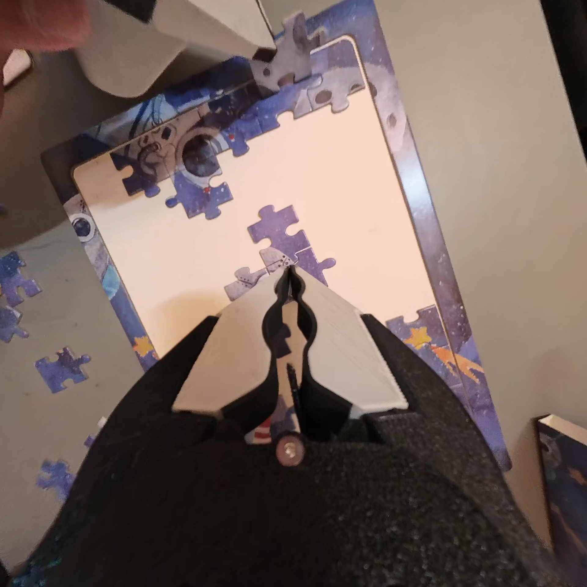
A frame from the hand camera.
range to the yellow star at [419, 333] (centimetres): 15.8
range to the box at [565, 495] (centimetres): 15.3
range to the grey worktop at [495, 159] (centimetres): 14.0
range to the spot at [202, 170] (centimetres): 15.2
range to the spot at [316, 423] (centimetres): 16.8
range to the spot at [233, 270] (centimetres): 16.1
